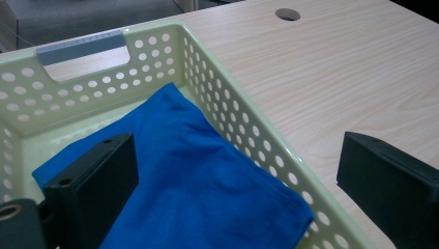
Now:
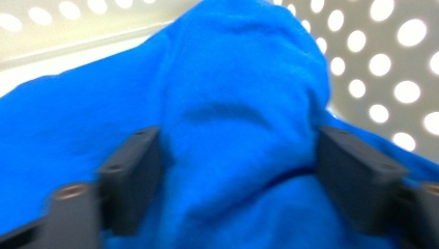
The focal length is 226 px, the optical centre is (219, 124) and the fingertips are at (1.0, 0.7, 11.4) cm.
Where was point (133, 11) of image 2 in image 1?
[116, 94]
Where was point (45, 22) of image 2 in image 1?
[71, 105]
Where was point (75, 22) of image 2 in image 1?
[86, 103]
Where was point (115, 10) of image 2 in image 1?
[106, 95]
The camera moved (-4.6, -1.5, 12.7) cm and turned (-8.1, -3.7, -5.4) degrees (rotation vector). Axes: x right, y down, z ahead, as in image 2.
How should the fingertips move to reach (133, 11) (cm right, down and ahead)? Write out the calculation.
Match in image 1: (116, 94)
Lens distortion: small
With the camera's turn undone = (116, 94) rotated by (8.1, 3.7, 5.4) degrees = (135, 53)
Shift in y = 53 - 11 = 42 px
Pixels from centre = 53 - 124 = -71 px
Depth = (focal length * move down - pixels from centre * move ahead) / shift = (226 * (-1.5) - (-71) * 12.7) / 42 = (-339 - (-901.7)) / 42 = 562.7 / 42 = 13.4 cm
Right of the camera = (x - centre x) * depth / focal length = (133 - 219) * 13.4 / 226 = -5.1 cm
Down from the camera = (y - centre y) * depth / focal length = (11 - 124) * 13.4 / 226 = -6.7 cm
Offset = (right, down, depth) - fingertips = (-5.1, -6.7, 13.4) - (1.0, 0.7, 11.4) = (-6.1, -7.4, 2.0) cm
Would closing now pinch that exact spot? no
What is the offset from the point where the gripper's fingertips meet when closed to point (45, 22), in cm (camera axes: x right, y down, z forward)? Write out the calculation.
Match in image 1: (71, 105)
Lens distortion: small
With the camera's turn undone = (71, 105) rotated by (8.1, 3.7, 5.4) degrees = (91, 61)
Shift in x = 91 - 45 = 46 px
Pixels from centre = 91 - 219 = -128 px
Depth = (focal length * move right - pixels from centre * move ahead) / shift = (226 * (-4.6) - (-128) * 12.7) / 46 = (-1039.6 - (-1625.6)) / 46 = 586 / 46 = 12.7 cm
Right of the camera: about -9.9 cm
Down from the camera: about -5.9 cm
Offset = (right, down, depth) - fingertips = (-9.9, -5.9, 12.7) - (1.0, 0.7, 11.4) = (-10.9, -6.6, 1.3) cm
Would closing now pinch that exact spot? no
